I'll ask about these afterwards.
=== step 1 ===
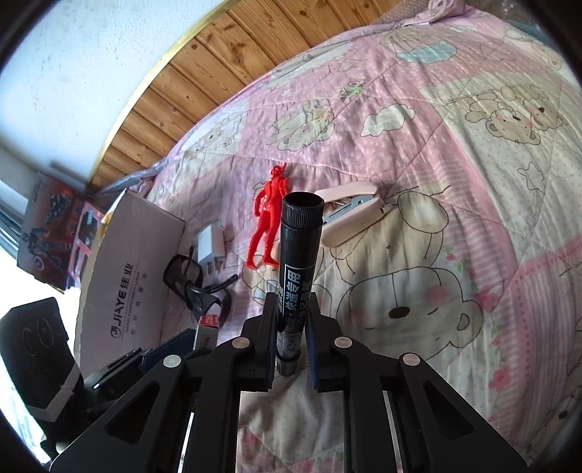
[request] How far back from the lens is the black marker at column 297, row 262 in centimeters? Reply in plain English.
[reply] The black marker at column 297, row 262 sits 8 centimeters from the camera.
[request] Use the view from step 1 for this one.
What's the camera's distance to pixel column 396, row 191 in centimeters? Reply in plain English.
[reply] Looking through the camera, pixel column 396, row 191 is about 16 centimeters away.
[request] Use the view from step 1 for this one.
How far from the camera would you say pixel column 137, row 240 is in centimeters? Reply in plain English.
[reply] Seen from the camera, pixel column 137, row 240 lies at a depth of 27 centimeters.
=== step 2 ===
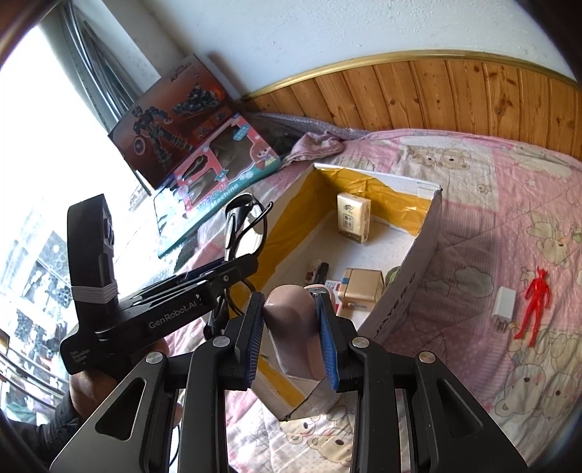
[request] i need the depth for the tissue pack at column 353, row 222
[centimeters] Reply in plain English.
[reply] Along the camera's viewing axis, the tissue pack at column 353, row 222 is 36 centimeters out.
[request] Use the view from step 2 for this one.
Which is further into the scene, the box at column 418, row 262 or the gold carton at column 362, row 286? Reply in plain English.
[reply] For the box at column 418, row 262 versus the gold carton at column 362, row 286, the deeper object is the gold carton.
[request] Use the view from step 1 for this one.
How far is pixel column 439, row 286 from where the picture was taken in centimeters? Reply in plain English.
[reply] The estimated depth of pixel column 439, row 286 from the camera is 12 centimeters.
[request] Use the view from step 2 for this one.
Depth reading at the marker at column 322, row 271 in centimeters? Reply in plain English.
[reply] In camera coordinates, the marker at column 322, row 271 has a depth of 37 centimeters.
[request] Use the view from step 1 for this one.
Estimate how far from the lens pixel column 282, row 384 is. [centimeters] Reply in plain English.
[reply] The photo places pixel column 282, row 384 at a depth of 15 centimeters.
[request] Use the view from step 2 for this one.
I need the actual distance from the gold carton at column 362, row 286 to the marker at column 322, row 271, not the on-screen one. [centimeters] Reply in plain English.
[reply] Measured in 3D, the distance from the gold carton at column 362, row 286 to the marker at column 322, row 271 is 10 centimeters.
